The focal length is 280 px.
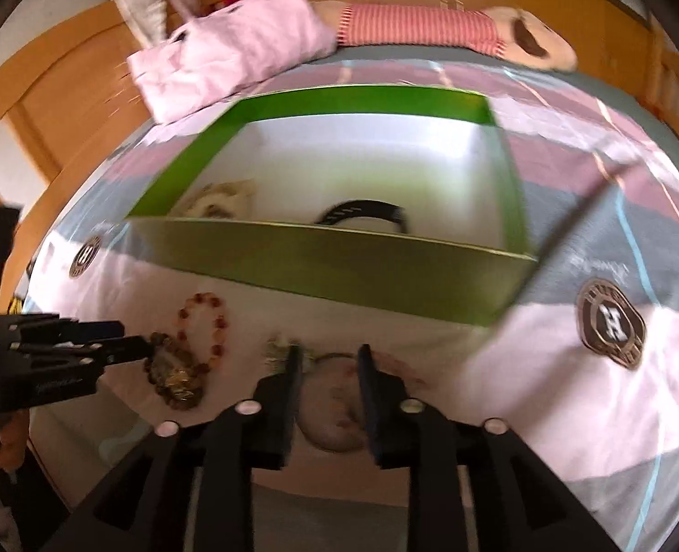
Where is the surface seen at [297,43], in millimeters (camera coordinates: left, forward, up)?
(104, 541, 609)

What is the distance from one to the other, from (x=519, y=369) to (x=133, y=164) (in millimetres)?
675

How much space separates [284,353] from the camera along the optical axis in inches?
6.81

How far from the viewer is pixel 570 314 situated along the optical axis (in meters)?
0.151

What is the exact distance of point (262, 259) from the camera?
0.554 ft

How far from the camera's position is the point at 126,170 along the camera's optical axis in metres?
0.423

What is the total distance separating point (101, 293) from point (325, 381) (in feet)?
0.929

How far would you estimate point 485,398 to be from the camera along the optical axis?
0.451 feet

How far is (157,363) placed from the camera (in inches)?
6.84

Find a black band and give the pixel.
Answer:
(363, 212)

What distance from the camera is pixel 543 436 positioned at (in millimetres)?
114

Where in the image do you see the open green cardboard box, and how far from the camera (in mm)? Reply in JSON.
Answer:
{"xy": [336, 269], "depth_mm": 155}

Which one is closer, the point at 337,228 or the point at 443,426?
the point at 443,426

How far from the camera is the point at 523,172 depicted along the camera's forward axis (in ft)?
0.783

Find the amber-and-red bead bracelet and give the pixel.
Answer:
(204, 324)

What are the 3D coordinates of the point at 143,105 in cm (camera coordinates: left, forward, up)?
(53.5, 52.4, 47.7)

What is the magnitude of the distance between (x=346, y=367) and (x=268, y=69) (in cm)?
70.8

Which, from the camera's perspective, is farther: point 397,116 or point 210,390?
point 397,116

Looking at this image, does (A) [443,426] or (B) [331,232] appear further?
(B) [331,232]

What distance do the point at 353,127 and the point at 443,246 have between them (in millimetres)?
227
